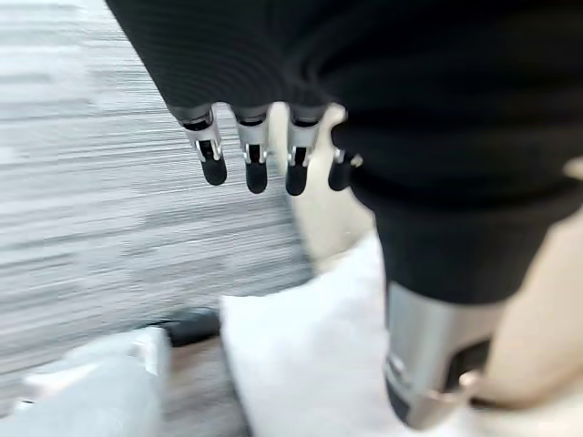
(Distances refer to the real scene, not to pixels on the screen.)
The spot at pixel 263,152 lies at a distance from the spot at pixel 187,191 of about 0.501 m.
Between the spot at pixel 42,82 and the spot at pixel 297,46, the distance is 0.793 m.
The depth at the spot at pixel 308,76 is 0.062 m.
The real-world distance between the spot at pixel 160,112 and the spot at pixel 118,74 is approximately 0.123 m.
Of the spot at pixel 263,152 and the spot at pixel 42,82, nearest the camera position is the spot at pixel 263,152.
